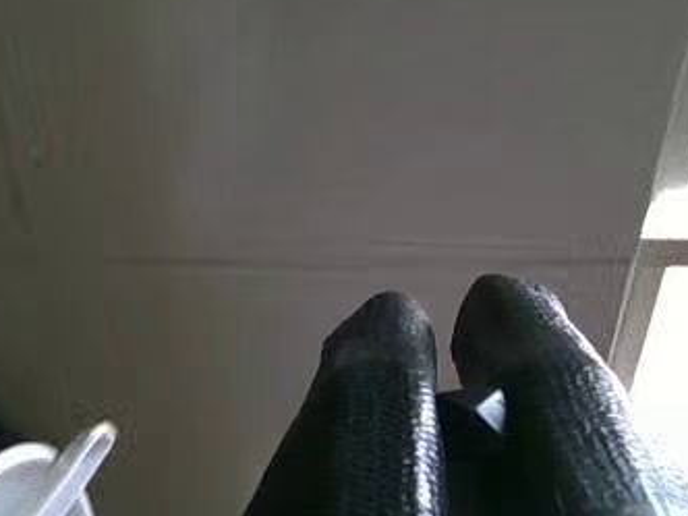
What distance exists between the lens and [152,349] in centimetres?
35.4

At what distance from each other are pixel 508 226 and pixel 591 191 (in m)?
0.03

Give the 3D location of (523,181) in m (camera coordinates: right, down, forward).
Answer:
(0.067, -0.029, 0.311)

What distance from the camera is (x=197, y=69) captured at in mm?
279

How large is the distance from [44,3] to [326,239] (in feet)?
0.42

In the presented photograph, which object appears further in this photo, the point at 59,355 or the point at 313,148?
the point at 59,355

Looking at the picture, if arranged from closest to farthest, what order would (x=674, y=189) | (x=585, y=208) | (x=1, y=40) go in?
(x=1, y=40) → (x=585, y=208) → (x=674, y=189)

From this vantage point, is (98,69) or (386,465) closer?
(386,465)

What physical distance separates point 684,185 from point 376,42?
0.22 metres

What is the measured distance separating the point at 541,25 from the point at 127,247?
172 millimetres

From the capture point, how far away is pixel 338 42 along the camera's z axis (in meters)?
0.28

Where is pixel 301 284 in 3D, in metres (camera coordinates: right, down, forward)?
(-0.017, 0.011, 0.337)

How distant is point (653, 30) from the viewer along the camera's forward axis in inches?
10.87

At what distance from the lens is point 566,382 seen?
6.8 cm

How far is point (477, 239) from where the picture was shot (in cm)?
32.6

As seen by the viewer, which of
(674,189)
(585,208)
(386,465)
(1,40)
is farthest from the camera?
(674,189)

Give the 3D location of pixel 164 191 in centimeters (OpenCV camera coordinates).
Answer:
(-6.5, -2.4, 30.8)

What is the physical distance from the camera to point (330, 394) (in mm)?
72

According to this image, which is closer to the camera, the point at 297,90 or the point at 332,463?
the point at 332,463

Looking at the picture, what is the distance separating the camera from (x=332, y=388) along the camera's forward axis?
7.3cm

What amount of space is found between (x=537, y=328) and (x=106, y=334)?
0.974ft

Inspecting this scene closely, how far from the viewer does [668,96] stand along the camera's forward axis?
0.959 feet

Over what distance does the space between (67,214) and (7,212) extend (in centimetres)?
2.2
